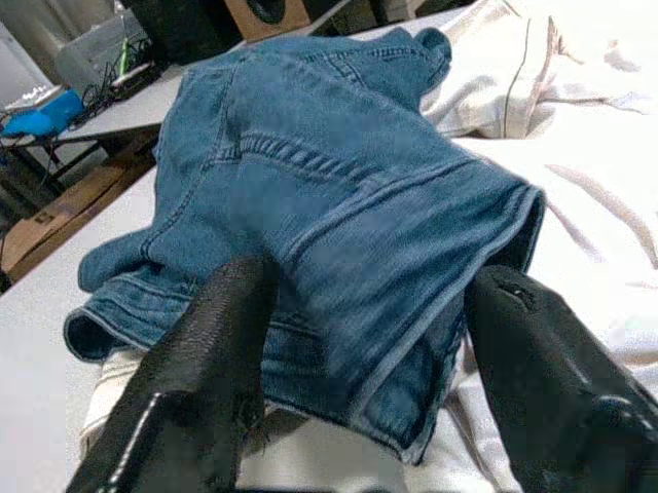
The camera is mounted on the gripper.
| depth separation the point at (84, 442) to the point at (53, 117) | 87.7 cm |
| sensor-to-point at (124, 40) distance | 105.4 cm |
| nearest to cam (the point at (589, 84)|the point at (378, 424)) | The point at (378, 424) |
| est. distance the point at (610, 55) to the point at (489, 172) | 19.5 cm |
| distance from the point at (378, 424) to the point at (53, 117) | 126.9 cm |
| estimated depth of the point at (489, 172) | 11.1 cm |
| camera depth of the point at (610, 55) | 23.6 cm |
